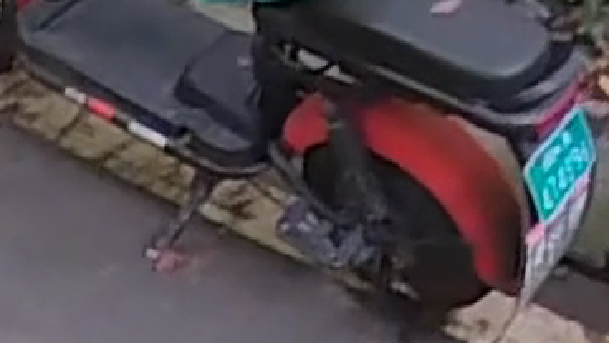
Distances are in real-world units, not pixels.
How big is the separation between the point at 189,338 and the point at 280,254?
0.224 metres

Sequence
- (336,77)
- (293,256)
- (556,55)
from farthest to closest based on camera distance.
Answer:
1. (293,256)
2. (336,77)
3. (556,55)

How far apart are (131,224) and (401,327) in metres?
0.472

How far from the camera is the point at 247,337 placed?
69.81 inches

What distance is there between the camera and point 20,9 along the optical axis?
196.1cm

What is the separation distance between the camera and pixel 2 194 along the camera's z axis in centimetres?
195.9

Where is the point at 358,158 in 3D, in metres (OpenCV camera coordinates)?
(0.073, -0.018, 1.657)

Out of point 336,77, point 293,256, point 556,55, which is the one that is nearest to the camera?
point 556,55

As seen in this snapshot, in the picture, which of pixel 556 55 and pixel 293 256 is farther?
pixel 293 256

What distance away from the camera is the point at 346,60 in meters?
1.544

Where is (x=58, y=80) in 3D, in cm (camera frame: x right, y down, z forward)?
(-40.1, -14.8, 195.5)

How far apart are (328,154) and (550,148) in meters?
0.325

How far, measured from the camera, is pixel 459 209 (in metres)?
1.627

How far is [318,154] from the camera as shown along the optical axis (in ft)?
5.557

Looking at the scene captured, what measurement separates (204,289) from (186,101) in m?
0.285

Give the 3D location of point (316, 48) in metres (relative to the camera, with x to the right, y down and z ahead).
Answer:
(0.016, -0.157, 1.546)

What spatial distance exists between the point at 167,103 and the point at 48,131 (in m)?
0.377

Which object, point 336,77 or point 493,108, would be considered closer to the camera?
point 493,108

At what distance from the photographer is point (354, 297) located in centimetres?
185.4

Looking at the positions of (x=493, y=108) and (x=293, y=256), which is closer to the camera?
(x=493, y=108)

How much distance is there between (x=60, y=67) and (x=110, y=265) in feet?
1.092

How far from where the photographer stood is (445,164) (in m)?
1.586

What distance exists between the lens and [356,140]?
1617 mm
